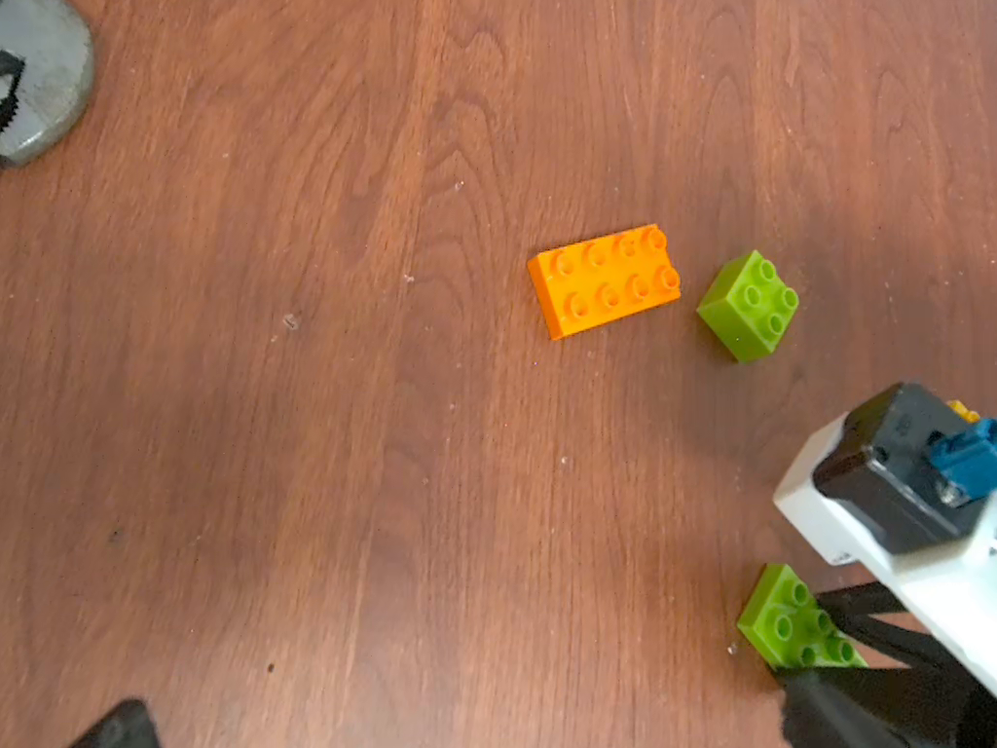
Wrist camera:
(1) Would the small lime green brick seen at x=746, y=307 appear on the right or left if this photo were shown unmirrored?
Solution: right
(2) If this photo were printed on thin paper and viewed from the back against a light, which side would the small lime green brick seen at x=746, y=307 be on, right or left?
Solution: left
